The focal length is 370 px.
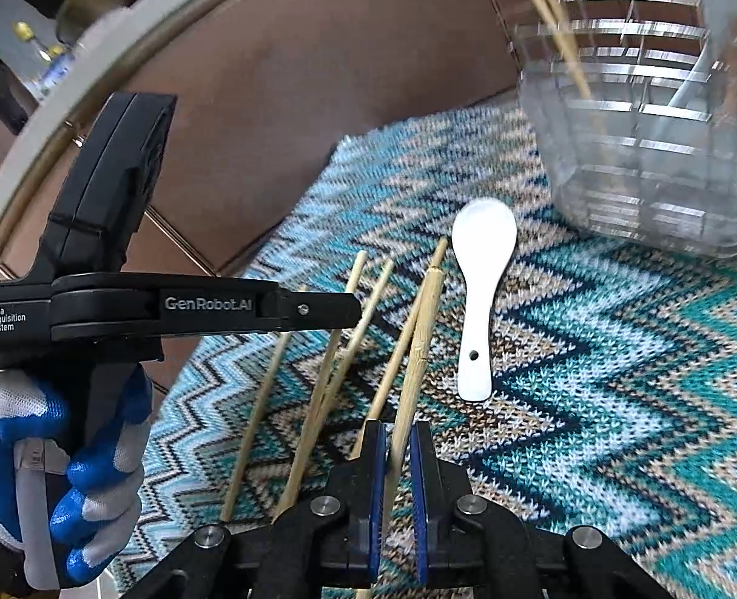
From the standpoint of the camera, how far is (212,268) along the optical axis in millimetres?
534

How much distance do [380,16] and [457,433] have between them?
0.486 metres

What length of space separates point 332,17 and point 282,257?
0.315 metres

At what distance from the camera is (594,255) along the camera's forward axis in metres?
0.191

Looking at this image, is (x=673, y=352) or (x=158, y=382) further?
(x=158, y=382)

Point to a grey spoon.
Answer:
(710, 27)

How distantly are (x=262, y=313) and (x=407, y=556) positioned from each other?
126 mm

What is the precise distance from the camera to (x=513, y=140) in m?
0.299

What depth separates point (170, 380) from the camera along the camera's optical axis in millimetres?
630

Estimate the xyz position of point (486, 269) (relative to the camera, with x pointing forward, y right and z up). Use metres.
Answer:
(0.217, 0.070, 0.019)

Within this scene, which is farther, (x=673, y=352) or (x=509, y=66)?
(x=509, y=66)

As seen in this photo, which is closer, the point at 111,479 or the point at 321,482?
the point at 111,479

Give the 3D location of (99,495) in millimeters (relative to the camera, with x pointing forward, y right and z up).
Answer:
(105, -109, -73)

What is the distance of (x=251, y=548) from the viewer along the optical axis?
2.37 inches

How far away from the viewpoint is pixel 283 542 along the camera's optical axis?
0.059m

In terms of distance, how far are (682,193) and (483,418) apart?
155 millimetres

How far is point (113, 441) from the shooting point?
11.4 cm

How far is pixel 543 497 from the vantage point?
13.0 centimetres
